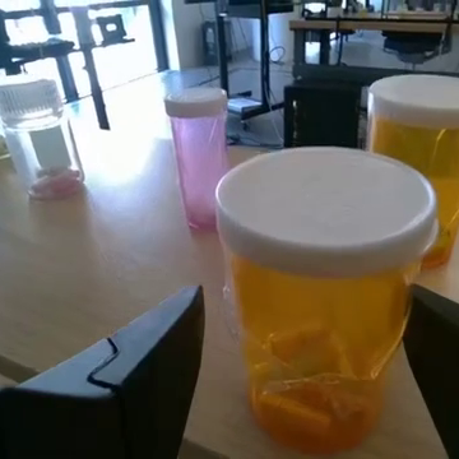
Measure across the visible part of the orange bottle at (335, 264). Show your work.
Real span ~ 7.4 cm
Edges: (314, 146), (367, 432)
Span in the image = sqrt((367 - 314)**2 + (432 - 146)**2) = 291 px
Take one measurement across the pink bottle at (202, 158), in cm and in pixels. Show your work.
Real span ~ 2.3 cm
Edges: (175, 159), (227, 158)
Span in the image = sqrt((227 - 175)**2 + (159 - 158)**2) = 52 px
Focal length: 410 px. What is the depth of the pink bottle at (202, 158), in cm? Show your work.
Distance from the camera = focal length * real span / span in the image = 410 * 2.3 / 52 = 18.1 cm
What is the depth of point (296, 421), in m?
0.100
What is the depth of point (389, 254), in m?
0.072
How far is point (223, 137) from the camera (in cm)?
17.7
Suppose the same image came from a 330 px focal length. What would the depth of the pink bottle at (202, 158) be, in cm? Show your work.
Distance from the camera = focal length * real span / span in the image = 330 * 2.3 / 52 = 14.6 cm
